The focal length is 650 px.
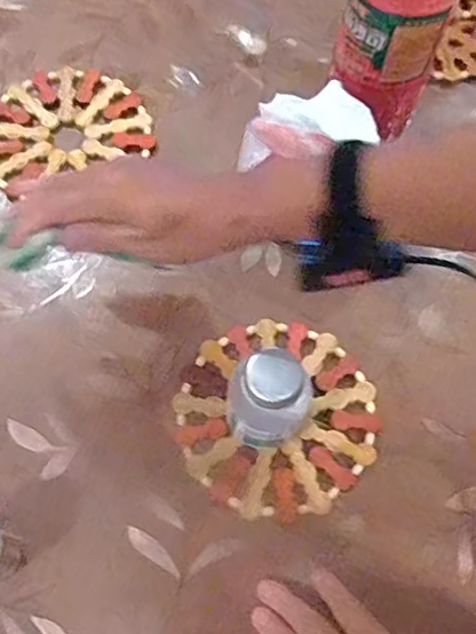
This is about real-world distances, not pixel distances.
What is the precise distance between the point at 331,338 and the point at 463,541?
18.9cm

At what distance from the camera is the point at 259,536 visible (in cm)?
48.9

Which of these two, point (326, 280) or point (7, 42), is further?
point (7, 42)

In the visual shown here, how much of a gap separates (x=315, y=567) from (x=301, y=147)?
1.091ft

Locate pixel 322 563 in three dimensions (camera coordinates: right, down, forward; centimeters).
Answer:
(6.3, 18.4, 48.2)

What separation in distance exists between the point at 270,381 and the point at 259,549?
0.488 ft

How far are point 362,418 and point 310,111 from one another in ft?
0.836

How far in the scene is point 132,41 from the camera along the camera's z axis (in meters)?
0.691

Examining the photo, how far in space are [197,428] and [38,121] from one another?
344mm

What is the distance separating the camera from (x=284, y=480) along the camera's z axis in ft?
1.652

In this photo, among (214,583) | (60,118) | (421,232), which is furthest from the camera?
(60,118)

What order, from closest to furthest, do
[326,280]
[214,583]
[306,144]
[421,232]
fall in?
[421,232]
[326,280]
[214,583]
[306,144]

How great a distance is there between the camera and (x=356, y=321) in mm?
560

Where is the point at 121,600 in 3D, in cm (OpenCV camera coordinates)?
(-8.5, 20.8, 47.3)

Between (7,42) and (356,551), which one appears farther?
(7,42)

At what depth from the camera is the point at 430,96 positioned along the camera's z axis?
0.669 metres

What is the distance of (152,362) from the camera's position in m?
0.539

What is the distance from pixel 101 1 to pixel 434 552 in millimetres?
645

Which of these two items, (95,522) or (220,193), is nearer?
(220,193)

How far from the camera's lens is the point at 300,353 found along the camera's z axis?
0.549 m

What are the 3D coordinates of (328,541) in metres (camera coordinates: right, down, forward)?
(0.068, 0.170, 0.488)

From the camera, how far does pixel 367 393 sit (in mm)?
538

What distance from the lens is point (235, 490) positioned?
0.499m
